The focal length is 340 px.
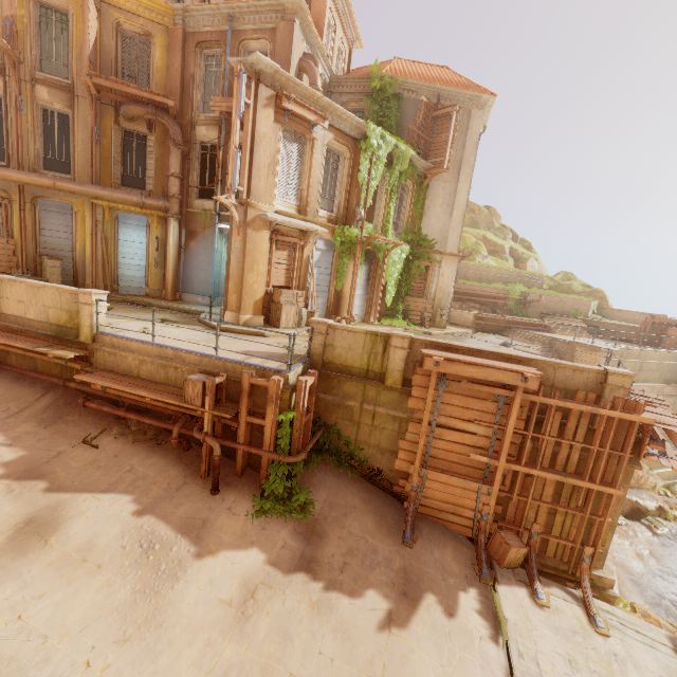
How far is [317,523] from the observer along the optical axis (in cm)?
814

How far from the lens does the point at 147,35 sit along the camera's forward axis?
1526cm

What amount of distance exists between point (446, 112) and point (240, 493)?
2014 cm

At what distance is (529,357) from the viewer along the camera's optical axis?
855cm

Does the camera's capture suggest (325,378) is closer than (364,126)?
Yes

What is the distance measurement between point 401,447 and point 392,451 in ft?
1.17

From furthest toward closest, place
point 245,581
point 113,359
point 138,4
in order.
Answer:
point 138,4
point 113,359
point 245,581

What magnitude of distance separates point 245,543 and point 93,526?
120 inches

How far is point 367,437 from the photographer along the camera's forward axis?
991cm

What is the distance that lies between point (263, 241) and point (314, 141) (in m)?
4.87

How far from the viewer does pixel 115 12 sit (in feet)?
47.7

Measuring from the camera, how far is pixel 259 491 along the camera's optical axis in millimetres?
8445

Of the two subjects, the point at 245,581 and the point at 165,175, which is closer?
the point at 245,581

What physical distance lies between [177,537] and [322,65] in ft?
68.9

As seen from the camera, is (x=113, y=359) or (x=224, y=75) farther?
(x=224, y=75)

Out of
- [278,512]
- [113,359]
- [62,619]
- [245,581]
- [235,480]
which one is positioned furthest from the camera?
[113,359]

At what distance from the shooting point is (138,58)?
49.9 feet

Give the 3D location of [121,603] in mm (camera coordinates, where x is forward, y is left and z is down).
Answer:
(5742, 3688, 4495)

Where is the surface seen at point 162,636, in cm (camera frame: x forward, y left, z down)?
(546, 284, 481)

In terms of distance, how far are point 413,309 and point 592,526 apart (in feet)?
45.1

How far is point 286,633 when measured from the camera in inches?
231

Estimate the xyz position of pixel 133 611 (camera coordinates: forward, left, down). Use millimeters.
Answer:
(5676, 3432, 4585)

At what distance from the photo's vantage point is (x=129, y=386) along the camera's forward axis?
8828 mm
